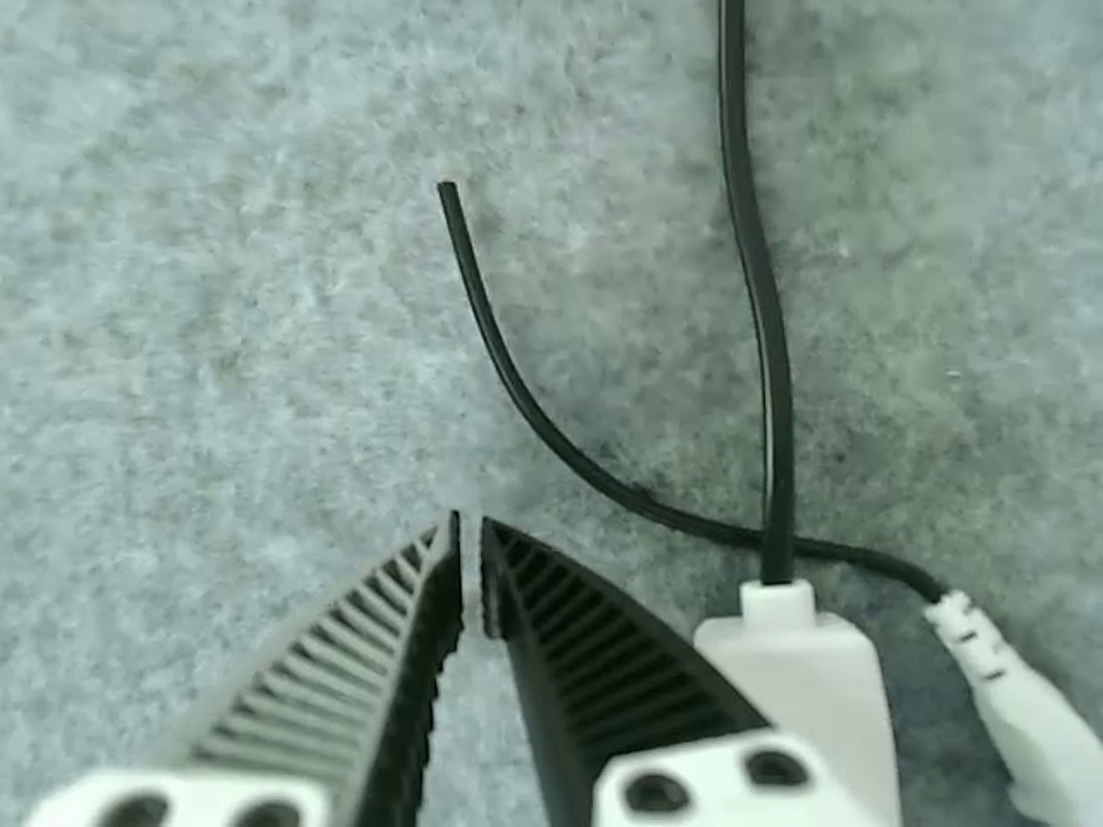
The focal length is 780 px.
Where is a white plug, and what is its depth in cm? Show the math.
Position in the image: (1052, 750)
Edges: (985, 728), (1060, 693)
Apparent size = sqrt((1060 - 985)**2 + (728 - 693)**2) = 83 px
Actual size ~ 1.2 cm
Distance from the camera = focal length * actual size / apparent size = 780 * 1.2 / 83 = 11.3 cm
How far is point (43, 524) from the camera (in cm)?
14.9
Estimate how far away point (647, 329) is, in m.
0.139
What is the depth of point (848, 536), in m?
0.135
